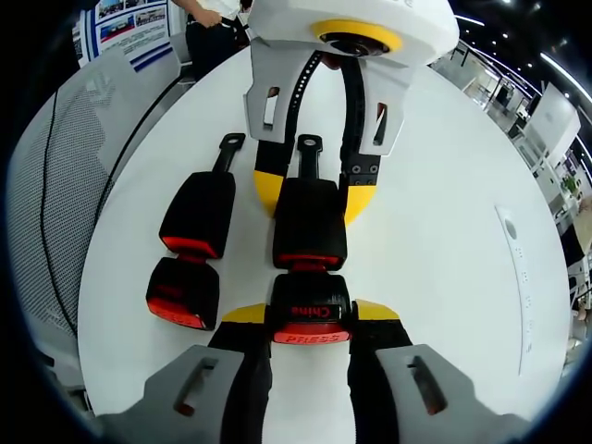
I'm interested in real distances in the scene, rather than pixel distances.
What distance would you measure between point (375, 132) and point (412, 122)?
0.27 metres

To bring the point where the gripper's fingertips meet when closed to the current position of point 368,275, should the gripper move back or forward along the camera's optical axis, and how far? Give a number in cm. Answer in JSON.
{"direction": "forward", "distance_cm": 2.5}

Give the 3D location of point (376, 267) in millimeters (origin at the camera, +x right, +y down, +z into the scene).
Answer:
(62, 40, 155)

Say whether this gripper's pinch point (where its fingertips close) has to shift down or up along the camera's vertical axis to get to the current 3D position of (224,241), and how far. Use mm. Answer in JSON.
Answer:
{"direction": "up", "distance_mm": 45}

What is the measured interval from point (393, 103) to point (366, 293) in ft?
0.46

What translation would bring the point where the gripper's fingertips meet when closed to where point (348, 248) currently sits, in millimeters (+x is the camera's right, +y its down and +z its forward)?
(34, -38, 36)

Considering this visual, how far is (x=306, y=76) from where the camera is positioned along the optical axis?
0.306 feet

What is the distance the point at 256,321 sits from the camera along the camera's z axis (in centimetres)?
8.4

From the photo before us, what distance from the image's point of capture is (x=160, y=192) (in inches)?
6.83

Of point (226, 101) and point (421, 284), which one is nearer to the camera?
point (421, 284)

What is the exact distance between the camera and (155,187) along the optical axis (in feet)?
0.58

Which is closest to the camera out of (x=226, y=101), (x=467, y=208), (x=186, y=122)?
(x=467, y=208)

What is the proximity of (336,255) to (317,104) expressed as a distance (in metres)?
0.26

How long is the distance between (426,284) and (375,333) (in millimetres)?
112

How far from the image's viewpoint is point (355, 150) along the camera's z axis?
120 mm

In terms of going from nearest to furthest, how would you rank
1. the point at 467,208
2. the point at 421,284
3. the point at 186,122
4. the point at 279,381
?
1. the point at 279,381
2. the point at 421,284
3. the point at 467,208
4. the point at 186,122

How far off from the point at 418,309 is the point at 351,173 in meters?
0.13

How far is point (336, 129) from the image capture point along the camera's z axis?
24.3cm

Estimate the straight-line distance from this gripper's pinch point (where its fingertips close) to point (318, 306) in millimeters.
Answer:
18

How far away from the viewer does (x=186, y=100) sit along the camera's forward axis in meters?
0.28

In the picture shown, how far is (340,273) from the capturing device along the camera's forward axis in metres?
0.15

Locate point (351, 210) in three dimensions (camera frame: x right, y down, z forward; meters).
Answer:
(0.038, -0.008, 0.148)

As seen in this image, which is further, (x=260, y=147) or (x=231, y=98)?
(x=231, y=98)

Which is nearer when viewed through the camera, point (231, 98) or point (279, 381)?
point (279, 381)

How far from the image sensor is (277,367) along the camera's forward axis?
0.358ft

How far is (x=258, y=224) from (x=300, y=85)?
0.11 meters

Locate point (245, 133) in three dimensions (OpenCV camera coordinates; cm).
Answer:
(-7.3, -11.0, 22.5)
